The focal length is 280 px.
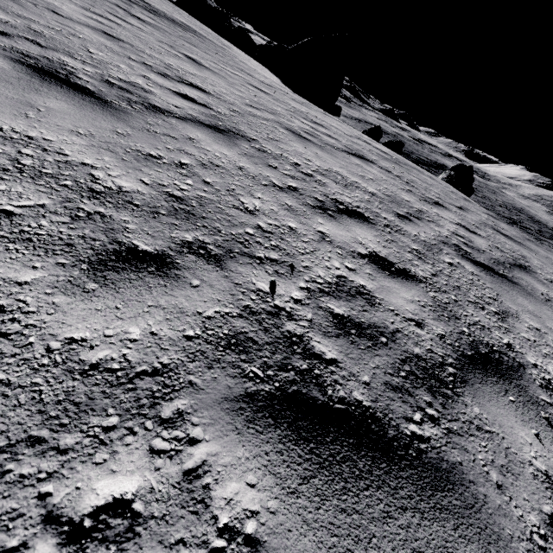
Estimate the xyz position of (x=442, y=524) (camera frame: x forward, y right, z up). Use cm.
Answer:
(116, 70, -104)

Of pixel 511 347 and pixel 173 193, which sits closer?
pixel 173 193

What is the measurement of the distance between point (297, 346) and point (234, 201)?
5.02ft

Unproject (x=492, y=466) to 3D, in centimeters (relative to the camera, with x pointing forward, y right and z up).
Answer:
(150, 117, -103)

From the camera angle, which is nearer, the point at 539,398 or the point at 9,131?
the point at 9,131

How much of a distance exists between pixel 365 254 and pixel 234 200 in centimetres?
141

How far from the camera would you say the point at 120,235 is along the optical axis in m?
1.63

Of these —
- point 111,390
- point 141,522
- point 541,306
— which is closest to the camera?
point 141,522

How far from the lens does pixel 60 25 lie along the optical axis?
459 cm

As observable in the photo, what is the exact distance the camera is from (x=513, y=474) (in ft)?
4.96

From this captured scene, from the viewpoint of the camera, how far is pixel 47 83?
2744 mm

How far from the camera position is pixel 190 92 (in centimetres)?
483

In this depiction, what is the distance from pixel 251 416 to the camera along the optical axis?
1.17m

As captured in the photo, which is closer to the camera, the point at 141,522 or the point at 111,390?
the point at 141,522

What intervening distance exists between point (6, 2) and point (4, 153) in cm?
499

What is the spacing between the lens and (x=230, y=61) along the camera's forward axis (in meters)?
11.2

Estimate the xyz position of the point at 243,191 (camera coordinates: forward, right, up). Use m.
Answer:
(2.76, -0.33, 0.85)

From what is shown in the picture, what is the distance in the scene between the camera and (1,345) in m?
0.99

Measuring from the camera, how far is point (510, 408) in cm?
193

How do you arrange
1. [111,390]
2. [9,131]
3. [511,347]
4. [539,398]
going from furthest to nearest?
[511,347] > [539,398] > [9,131] > [111,390]

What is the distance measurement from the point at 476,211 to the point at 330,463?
9.32 meters

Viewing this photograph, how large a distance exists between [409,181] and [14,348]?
26.4ft

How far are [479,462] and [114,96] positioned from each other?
465 centimetres
